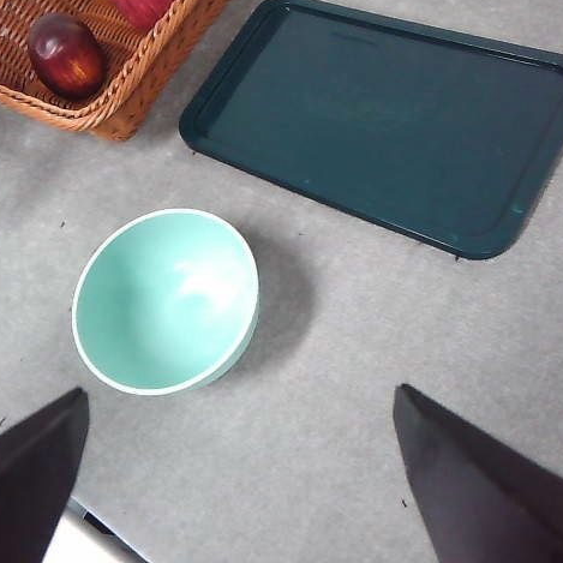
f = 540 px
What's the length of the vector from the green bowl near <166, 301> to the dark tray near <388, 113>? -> It comes to 8.3 inches.
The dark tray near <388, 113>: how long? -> Roughly 10.7 inches at its longest.
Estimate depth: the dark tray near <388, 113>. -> It's roughly 15.6 inches from the lens.
